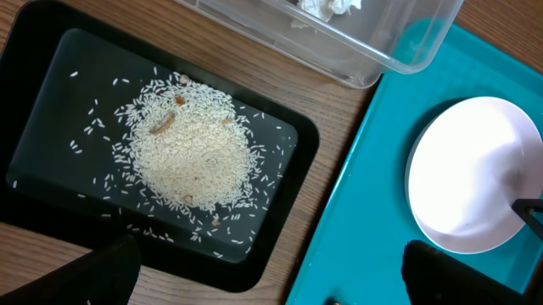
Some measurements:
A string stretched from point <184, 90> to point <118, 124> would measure 2.8 inches.
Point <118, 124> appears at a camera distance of 10.5 inches.
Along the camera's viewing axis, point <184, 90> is 10.8 inches out.
